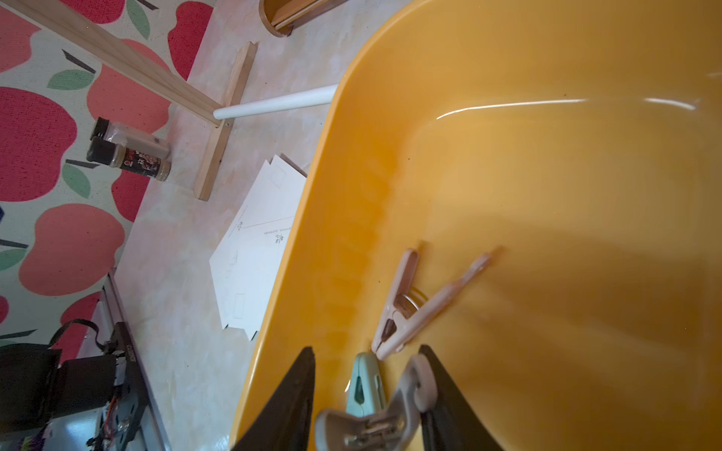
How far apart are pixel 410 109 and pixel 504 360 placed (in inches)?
5.23

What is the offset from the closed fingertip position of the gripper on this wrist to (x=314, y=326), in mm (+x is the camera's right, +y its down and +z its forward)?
(-27, 4, 43)

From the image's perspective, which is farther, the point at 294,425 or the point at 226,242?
the point at 226,242

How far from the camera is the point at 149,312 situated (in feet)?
1.26

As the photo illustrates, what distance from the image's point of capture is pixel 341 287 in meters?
0.15

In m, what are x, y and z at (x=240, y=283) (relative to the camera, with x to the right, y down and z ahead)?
(-0.125, 0.063, 0.259)

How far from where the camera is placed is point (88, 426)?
1.090ft

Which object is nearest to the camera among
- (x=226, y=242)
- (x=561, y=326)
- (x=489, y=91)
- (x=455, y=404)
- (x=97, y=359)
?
(x=455, y=404)

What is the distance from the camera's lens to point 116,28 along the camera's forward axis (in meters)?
0.52

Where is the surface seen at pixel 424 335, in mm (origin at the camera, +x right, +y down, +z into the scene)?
(34, 60, 138)

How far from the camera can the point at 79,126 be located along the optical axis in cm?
51.0

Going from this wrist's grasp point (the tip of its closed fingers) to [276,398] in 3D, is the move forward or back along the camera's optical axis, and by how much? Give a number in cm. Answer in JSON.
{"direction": "back", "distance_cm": 2.5}

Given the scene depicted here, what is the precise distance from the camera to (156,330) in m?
0.35

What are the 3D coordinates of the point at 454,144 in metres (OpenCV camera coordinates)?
(0.055, -0.041, 0.151)

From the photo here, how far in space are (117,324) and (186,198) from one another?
245 millimetres

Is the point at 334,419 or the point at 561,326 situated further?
the point at 561,326

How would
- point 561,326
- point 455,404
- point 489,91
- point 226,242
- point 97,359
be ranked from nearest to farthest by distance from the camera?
1. point 455,404
2. point 561,326
3. point 489,91
4. point 226,242
5. point 97,359

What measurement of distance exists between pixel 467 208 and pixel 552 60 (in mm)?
73

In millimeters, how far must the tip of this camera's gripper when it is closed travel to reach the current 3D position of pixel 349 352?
65

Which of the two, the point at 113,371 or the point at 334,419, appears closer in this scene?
the point at 334,419

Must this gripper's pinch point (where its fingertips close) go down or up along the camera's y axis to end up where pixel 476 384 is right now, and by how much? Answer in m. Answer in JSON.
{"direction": "down", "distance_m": 0.023}

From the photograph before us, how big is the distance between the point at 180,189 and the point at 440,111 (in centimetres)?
45.1

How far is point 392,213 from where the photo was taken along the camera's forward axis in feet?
0.53

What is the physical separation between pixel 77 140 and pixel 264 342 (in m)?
0.69

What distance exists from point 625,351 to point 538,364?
0.097 feet

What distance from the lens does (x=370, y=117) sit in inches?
5.61

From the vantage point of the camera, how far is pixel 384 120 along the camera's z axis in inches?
5.84
